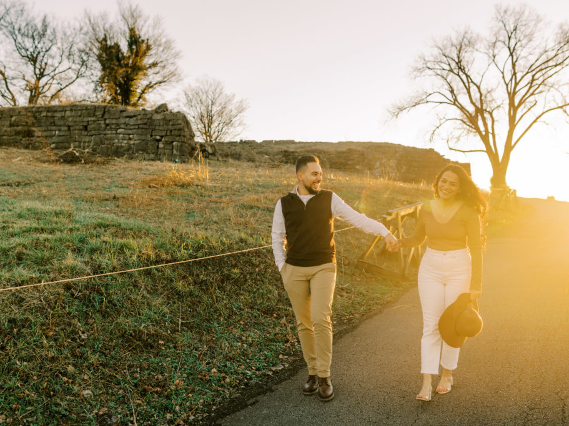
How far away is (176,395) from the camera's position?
3961 millimetres

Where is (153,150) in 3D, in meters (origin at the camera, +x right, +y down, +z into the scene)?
(-6.11, -2.91, 18.84)

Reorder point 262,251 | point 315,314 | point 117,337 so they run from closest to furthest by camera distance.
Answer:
1. point 315,314
2. point 117,337
3. point 262,251

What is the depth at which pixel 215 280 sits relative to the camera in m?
6.06

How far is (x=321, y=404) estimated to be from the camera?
372 cm

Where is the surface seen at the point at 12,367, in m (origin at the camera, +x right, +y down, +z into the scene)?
(-2.55, 1.45, 3.75)

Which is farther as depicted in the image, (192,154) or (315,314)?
(192,154)

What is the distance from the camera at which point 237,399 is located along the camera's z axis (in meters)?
3.97

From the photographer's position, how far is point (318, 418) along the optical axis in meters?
3.47

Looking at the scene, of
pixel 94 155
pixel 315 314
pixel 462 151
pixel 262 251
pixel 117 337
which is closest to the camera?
pixel 315 314

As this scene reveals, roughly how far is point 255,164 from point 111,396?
2010 cm

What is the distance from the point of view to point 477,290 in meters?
3.63

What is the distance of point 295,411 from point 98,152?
17962 mm

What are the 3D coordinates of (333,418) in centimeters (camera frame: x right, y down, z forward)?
(41, 173, 345)

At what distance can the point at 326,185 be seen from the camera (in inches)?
621

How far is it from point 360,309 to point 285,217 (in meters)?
3.23

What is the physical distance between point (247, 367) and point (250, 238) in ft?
11.1

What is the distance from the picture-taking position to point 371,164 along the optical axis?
110 feet

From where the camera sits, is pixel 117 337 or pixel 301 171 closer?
pixel 301 171

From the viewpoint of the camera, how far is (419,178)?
34359mm

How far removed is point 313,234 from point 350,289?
3.91 metres

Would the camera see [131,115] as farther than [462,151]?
No

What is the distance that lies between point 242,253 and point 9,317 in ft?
11.7
